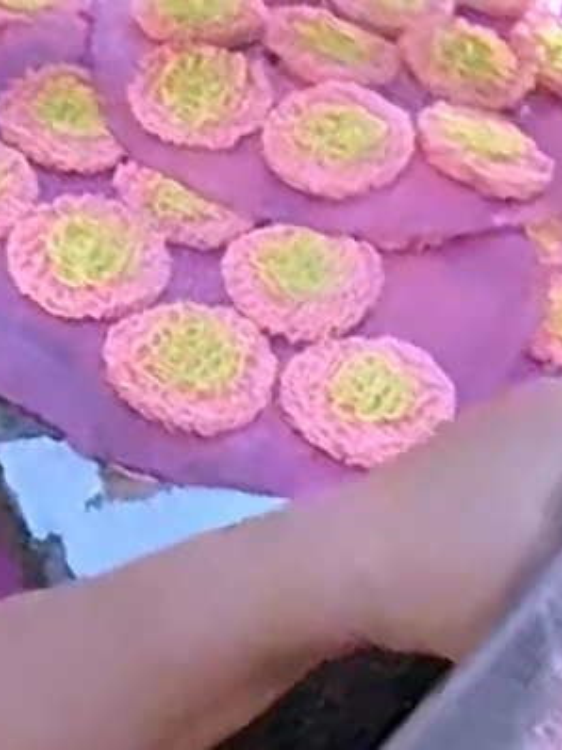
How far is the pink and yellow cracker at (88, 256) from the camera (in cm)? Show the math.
Endpoints: (6, 258), (171, 258)
True size ~ 8.3 cm
Size in the image = 171 - 6 = 165 px
Focal length ~ 1270 px
Distance = focal length * true size / size in the image = 1270 * 8.3 / 165 = 63.9 cm
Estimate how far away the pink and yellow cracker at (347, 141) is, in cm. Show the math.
Endpoints: (260, 138), (415, 138)
True size ~ 8.5 cm
Size in the image = 415 - 260 = 155 px
Distance = focal length * true size / size in the image = 1270 * 8.5 / 155 = 69.6 cm
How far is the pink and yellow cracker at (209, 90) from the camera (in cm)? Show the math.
Endpoints: (127, 96), (273, 96)
True size ~ 8.3 cm
Size in the image = 273 - 127 = 146 px
Distance = focal length * true size / size in the image = 1270 * 8.3 / 146 = 72.2 cm
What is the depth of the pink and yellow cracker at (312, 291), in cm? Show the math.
Endpoints: (222, 278), (384, 278)
True size ~ 8.2 cm
Size in the image = 384 - 222 = 162 px
Distance = focal length * true size / size in the image = 1270 * 8.2 / 162 = 64.3 cm
